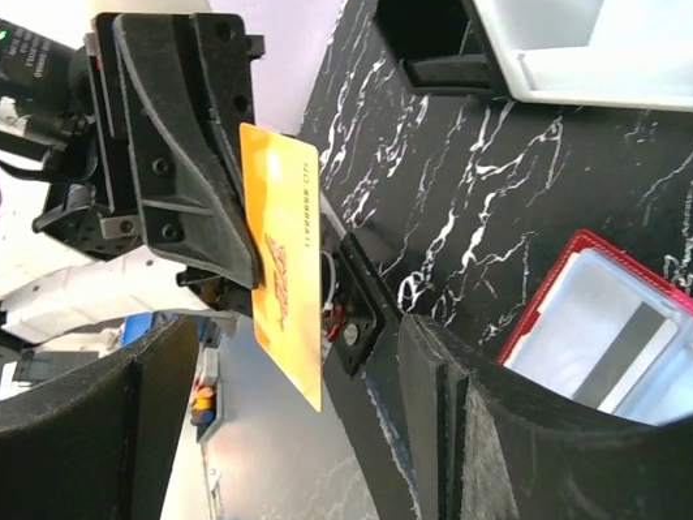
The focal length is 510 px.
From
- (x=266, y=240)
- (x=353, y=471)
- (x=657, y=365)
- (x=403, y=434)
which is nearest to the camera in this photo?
(x=266, y=240)

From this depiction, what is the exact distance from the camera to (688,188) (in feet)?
0.748

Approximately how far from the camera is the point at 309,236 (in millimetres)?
144

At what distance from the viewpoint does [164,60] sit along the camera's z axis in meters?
0.203

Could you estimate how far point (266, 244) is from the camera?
17.3 cm

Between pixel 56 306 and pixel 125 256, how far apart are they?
80 mm

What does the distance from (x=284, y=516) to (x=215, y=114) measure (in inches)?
19.32

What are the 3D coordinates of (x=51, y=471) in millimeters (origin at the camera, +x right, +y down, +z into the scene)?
(-37, 26, 61)

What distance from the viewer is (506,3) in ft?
0.839

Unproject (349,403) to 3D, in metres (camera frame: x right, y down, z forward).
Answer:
(0.003, 0.129, 0.461)

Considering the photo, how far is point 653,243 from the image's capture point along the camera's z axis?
0.238 m

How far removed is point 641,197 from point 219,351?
2.577ft

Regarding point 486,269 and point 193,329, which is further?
point 486,269

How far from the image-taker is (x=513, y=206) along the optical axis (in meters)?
0.320

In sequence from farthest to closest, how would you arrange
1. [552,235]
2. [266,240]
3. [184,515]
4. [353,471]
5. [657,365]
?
[184,515]
[353,471]
[552,235]
[657,365]
[266,240]

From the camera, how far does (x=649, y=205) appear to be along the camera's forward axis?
242 mm

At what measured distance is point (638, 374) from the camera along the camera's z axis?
0.732 ft

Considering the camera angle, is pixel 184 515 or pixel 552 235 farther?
pixel 184 515

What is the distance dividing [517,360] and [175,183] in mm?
200

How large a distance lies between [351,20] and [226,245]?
19.34 inches

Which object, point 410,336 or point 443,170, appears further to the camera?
point 443,170

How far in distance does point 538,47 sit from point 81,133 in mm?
250

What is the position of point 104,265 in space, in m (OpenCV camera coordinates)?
(-0.215, 0.005, 0.446)
